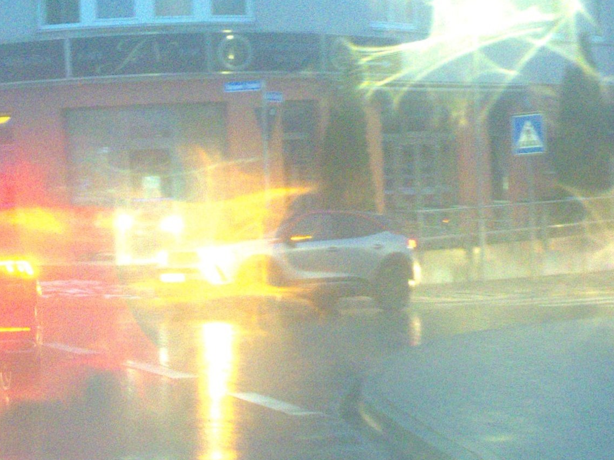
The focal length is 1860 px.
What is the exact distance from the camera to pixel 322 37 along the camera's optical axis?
35.2 m

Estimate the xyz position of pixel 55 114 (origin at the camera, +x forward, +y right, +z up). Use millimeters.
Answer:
(34627, -4680, 2126)

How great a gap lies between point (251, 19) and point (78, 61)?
328cm

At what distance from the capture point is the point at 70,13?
3970cm

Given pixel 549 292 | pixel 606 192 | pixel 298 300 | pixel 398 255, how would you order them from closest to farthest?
pixel 398 255, pixel 298 300, pixel 549 292, pixel 606 192

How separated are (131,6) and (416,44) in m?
6.41

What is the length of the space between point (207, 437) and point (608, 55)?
13.3m

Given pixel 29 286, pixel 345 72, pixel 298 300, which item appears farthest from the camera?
pixel 345 72

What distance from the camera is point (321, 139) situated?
39965 millimetres

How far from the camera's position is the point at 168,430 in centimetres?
3444

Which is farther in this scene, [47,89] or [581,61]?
[581,61]

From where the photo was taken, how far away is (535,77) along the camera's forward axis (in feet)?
117

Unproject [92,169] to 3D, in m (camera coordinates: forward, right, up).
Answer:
(34.82, -4.01, 1.13)

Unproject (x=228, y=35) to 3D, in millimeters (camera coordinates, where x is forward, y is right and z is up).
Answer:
(31898, -1350, 3312)

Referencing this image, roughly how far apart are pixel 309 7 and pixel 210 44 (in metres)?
2.27

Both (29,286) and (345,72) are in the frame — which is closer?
(29,286)

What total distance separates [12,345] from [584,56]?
31.2 meters

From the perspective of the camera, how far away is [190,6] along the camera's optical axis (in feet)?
113

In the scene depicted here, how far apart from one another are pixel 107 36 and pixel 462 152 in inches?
352

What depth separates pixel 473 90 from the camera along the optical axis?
3915cm

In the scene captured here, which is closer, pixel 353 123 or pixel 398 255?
pixel 398 255

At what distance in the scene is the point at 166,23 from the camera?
34.1 meters

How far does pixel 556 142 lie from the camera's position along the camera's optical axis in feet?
116
